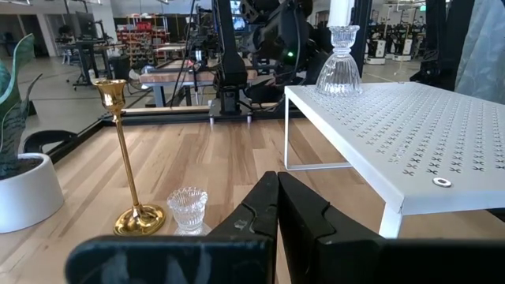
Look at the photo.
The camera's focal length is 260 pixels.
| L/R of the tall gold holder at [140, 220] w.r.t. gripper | left |
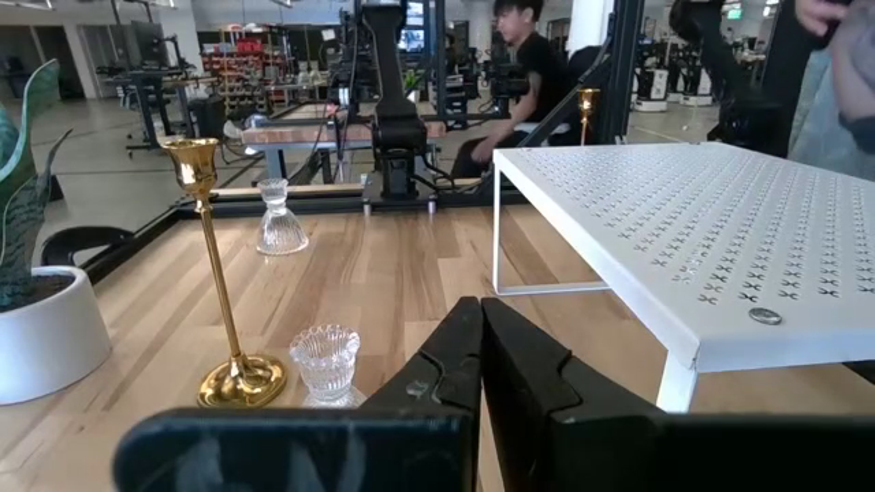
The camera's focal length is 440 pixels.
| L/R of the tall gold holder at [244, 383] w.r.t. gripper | left |
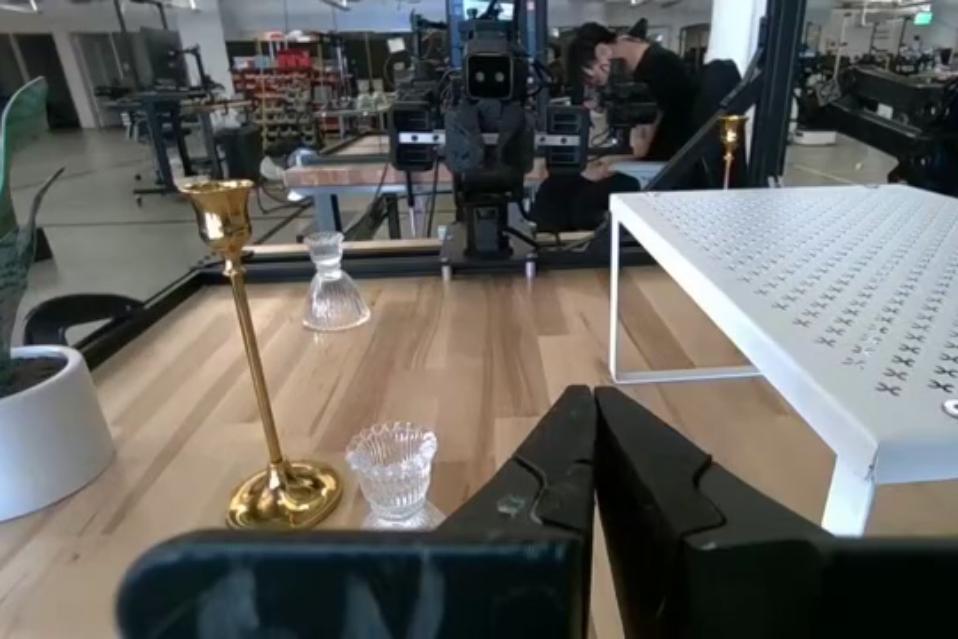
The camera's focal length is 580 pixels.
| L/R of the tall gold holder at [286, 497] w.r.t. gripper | left |
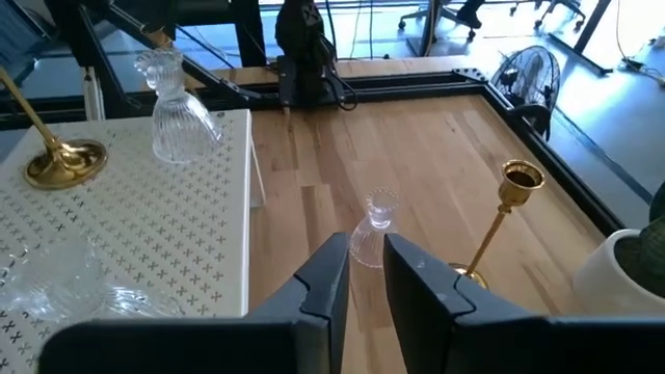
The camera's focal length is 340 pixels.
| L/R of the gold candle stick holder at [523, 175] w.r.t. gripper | right |
